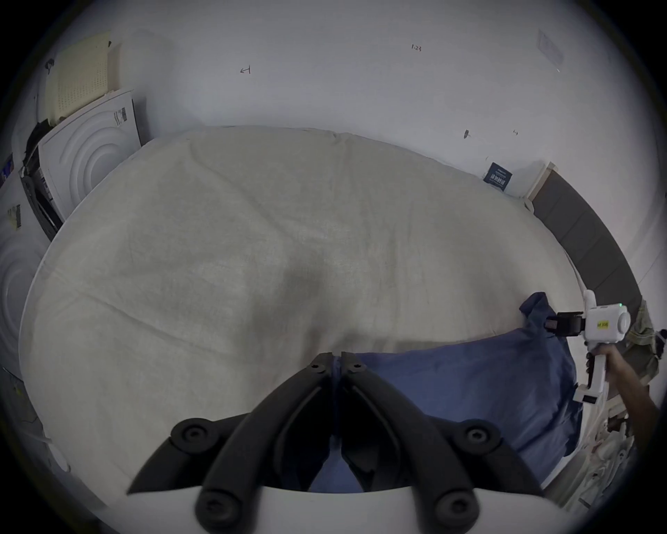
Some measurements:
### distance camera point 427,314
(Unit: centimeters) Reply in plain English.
Point 427,314 sits about 23.6 cm away.

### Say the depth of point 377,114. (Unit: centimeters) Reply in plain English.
Looks like 64.3 cm.

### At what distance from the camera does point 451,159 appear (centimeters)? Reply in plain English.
Somewhere near 75.0 cm.

